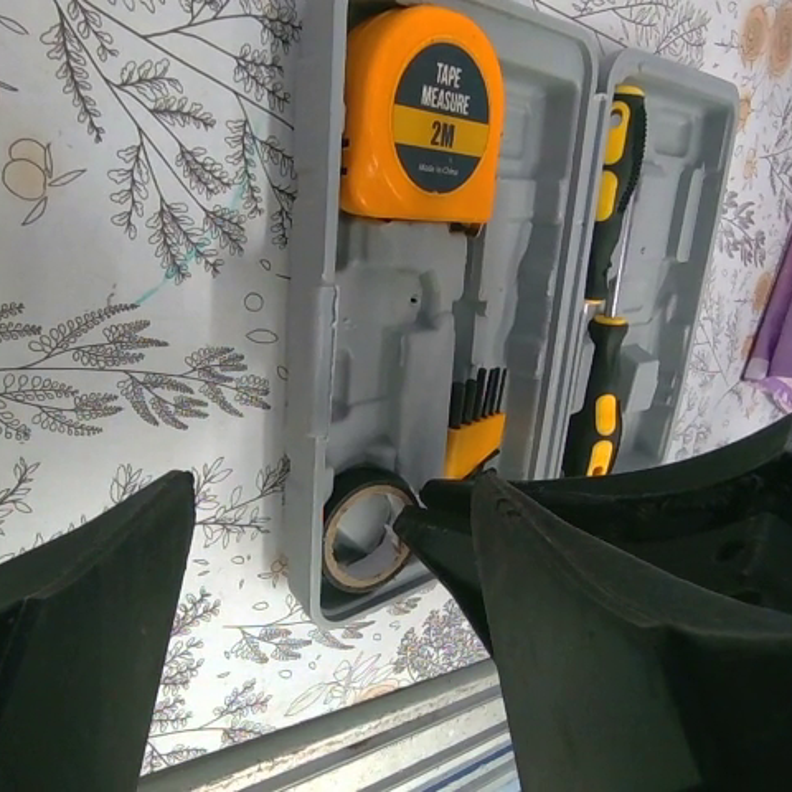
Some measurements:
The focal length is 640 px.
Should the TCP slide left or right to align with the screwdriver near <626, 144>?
Right, that's it.
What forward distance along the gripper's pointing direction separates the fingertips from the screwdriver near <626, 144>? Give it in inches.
Roughly 5.9 in.
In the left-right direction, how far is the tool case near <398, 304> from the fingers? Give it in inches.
For the tool case near <398, 304>: 0.9 in to the right.
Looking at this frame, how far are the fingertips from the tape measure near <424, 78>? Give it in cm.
About 11.5 cm from the tape measure near <424, 78>.
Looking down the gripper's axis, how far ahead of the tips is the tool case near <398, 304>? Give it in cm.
Approximately 8.2 cm.
